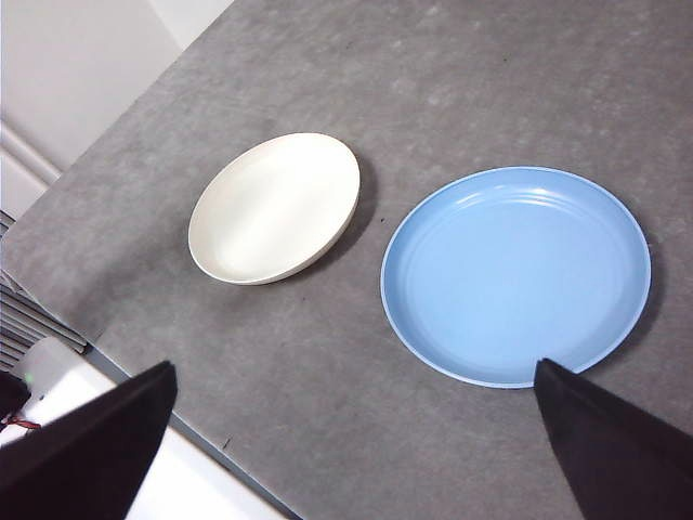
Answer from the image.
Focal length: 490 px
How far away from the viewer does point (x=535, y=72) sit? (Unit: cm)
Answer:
approx. 51.5 cm
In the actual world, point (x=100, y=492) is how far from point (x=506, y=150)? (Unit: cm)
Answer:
approx. 45.3 cm
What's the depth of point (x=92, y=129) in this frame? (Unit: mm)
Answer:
approx. 1350 mm
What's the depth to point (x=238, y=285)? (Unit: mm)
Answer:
approx. 504 mm
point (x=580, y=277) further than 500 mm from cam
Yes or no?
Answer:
no
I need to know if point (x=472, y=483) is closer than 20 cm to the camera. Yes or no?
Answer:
no
